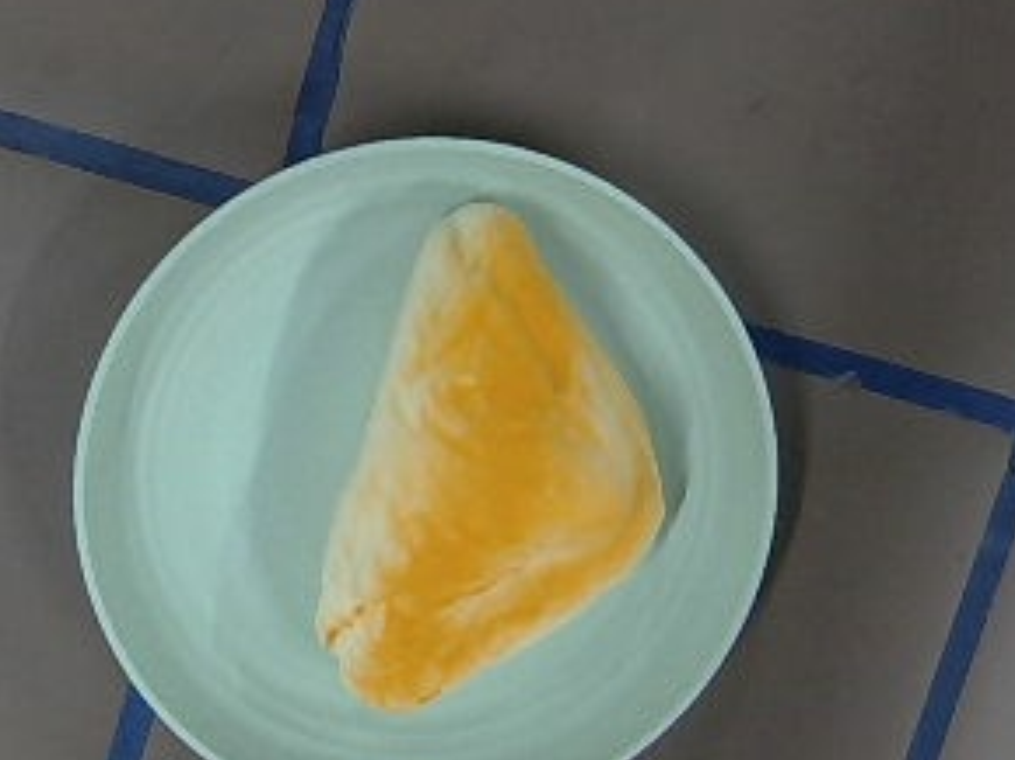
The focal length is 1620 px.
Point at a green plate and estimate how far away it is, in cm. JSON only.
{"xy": [232, 390], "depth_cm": 46.5}
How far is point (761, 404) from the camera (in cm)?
46.1
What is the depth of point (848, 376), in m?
0.486
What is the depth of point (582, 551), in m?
0.443
